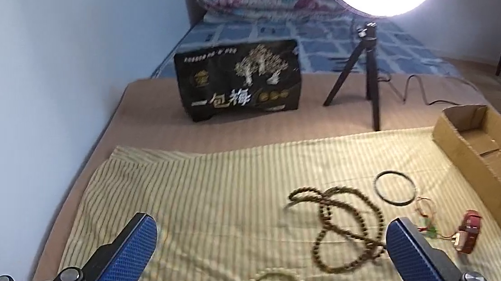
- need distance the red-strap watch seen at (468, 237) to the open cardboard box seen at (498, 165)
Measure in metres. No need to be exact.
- 0.25 metres
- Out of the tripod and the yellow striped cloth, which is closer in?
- The yellow striped cloth
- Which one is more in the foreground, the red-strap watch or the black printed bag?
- The red-strap watch
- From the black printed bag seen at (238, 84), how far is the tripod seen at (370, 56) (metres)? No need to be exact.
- 0.25 metres
